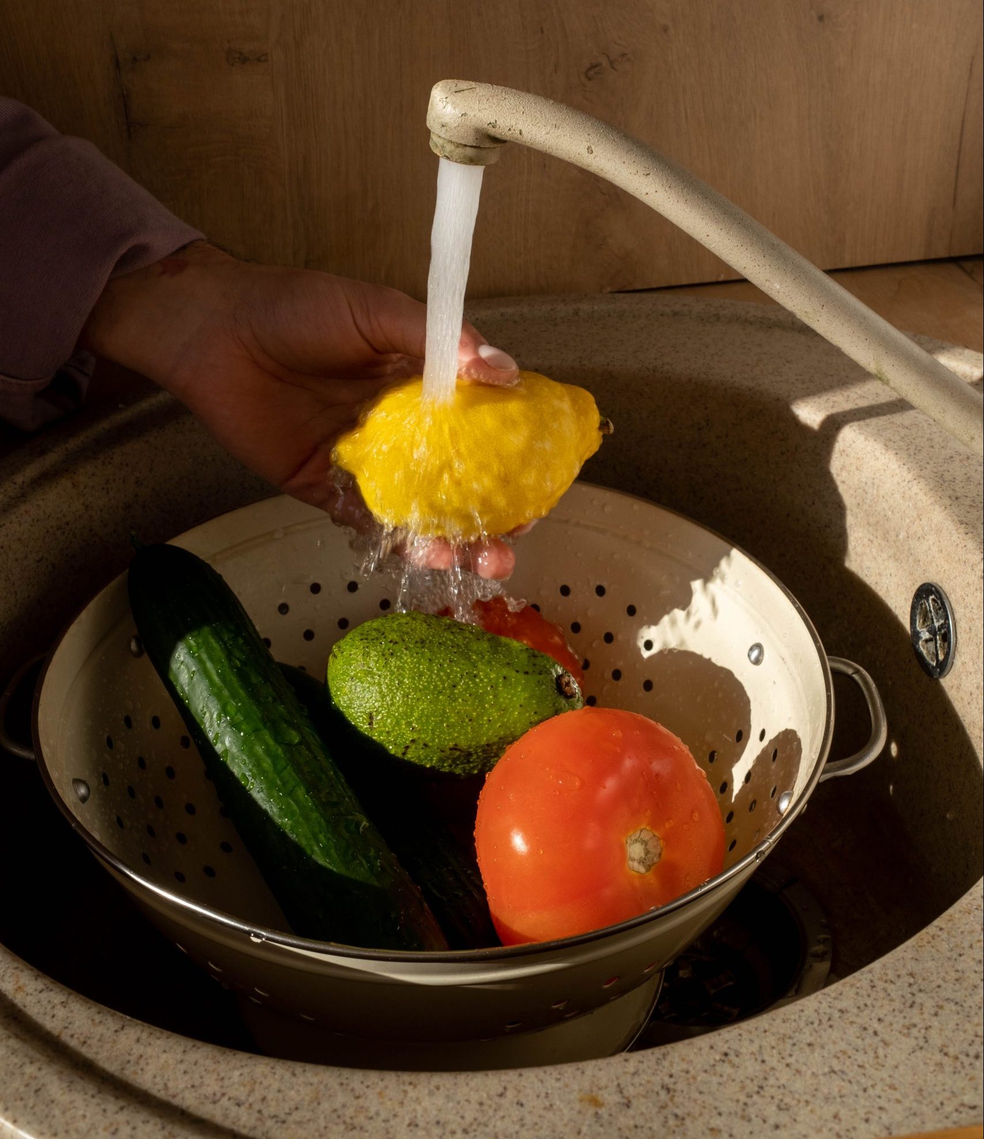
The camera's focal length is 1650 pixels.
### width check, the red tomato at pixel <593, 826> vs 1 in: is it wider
Yes.

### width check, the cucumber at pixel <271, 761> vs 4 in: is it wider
No.

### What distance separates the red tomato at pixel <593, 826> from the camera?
About 19.3 in.

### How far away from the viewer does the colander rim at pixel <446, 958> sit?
About 17.6 in.

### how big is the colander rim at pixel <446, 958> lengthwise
About 8.1 in.

